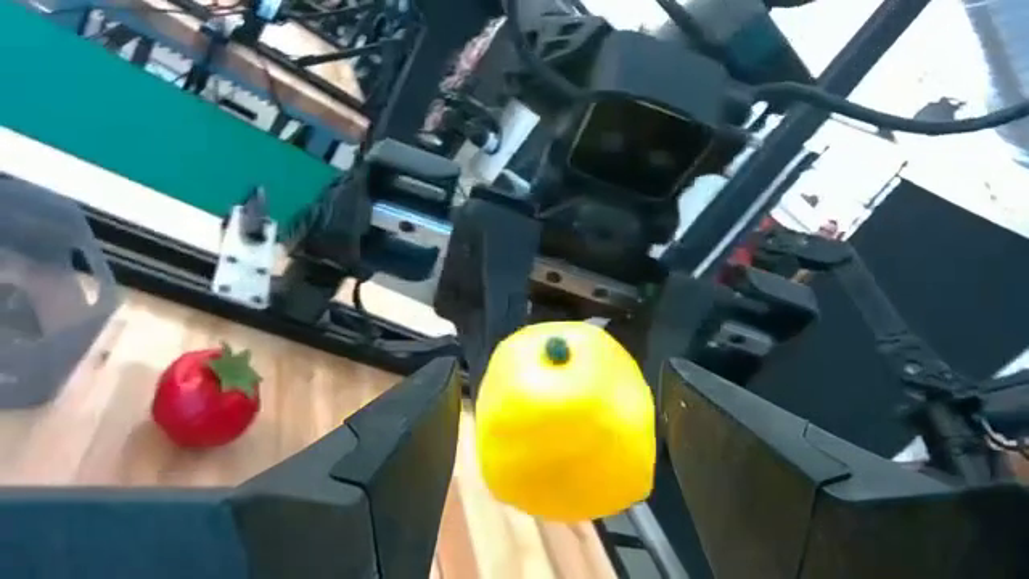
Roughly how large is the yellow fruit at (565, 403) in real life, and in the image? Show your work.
Actual size ≈ 5.1 cm
Edge pixels: (565, 322), (565, 520)
Apparent size = 520 - 322 = 198 px
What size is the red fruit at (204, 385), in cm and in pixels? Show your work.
Actual size ≈ 6.7 cm
Edge pixels: (198, 350), (214, 445)
Apparent size = sqrt((214 - 198)^2 + (445 - 350)^2) = 96 px
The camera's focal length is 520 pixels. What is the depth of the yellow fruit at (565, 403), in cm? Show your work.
Depth = focal length * actual size / apparent size = 520 * 5.1 / 198 = 13.4 cm
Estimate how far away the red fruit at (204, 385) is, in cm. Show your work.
Depth = focal length * actual size / apparent size = 520 * 6.7 / 96 = 36.3 cm
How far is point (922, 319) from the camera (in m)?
1.708
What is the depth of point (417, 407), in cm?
7.9
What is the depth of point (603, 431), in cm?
12.2
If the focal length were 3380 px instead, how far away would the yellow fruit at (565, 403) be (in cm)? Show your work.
Depth = focal length * actual size / apparent size = 3380 * 5.1 / 198 = 87.1 cm
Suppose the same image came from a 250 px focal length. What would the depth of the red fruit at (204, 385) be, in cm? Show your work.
Depth = focal length * actual size / apparent size = 250 * 6.7 / 96 = 17.4 cm
